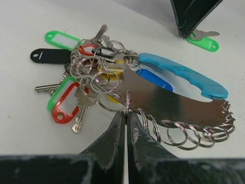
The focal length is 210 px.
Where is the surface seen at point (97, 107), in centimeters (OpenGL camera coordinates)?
(-2.6, -1.6, -22.5)

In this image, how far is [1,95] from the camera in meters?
0.221

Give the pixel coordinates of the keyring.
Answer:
(155, 128)

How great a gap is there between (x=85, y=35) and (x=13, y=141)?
0.489 feet

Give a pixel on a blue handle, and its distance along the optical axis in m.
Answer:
(185, 74), 0.224 m

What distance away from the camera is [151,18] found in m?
0.301

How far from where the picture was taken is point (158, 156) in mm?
75

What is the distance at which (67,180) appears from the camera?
0.032 meters

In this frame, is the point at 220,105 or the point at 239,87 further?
the point at 239,87

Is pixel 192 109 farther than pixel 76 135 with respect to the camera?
No

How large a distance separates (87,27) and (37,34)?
6.3cm

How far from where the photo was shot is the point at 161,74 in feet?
0.839

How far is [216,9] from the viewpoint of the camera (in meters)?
0.328

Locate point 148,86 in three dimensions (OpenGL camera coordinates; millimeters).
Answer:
(23, 5, -187)

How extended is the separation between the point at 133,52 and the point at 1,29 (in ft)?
0.538

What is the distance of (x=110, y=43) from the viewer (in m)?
0.269

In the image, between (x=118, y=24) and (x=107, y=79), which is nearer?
(x=107, y=79)

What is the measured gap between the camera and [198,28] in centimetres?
30.2

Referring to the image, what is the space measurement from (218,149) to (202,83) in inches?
2.83
